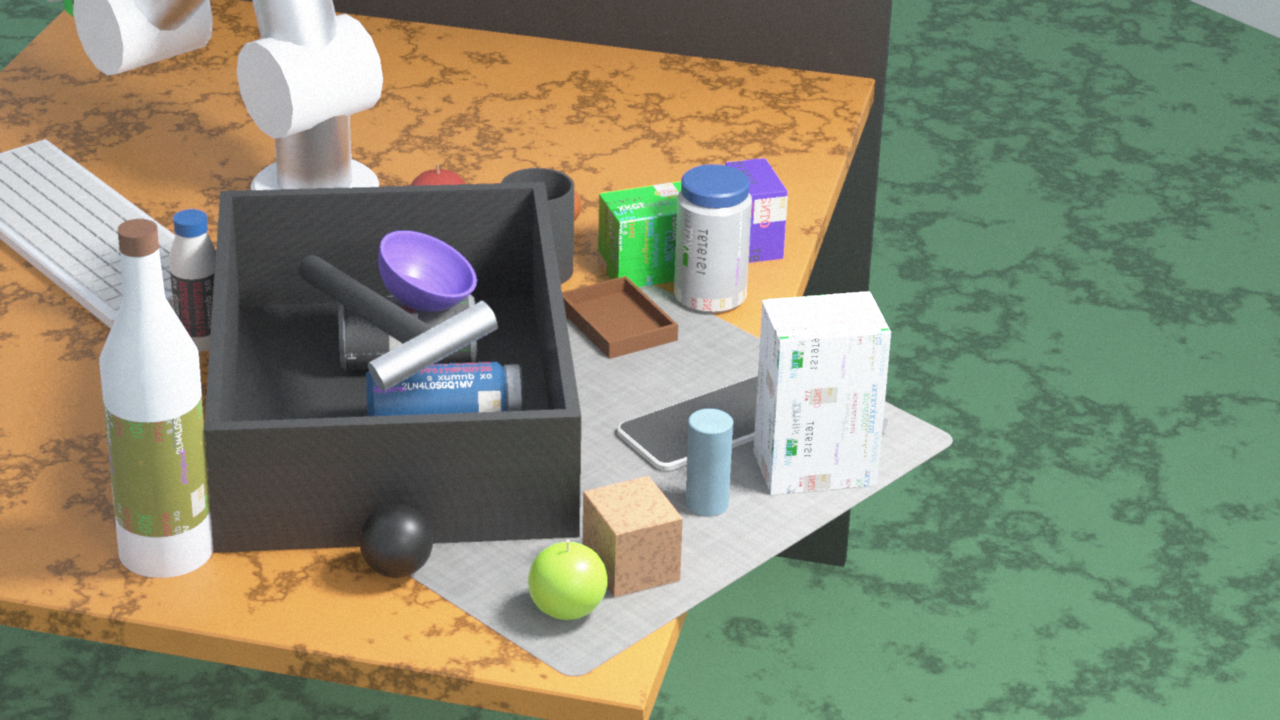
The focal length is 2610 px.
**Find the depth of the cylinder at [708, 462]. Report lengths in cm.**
The depth is 216 cm.

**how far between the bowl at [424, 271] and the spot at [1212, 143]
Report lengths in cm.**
Just about 226 cm.

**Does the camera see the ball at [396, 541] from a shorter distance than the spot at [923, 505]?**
Yes.

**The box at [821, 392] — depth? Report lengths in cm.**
Close to 217 cm.

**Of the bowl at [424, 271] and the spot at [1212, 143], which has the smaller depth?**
The bowl at [424, 271] sits closer.

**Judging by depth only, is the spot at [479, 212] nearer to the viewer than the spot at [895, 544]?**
Yes.

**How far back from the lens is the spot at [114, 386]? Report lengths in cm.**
I'd say 201 cm.

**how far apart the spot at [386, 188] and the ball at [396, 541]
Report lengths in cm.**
About 46 cm, straight-line.

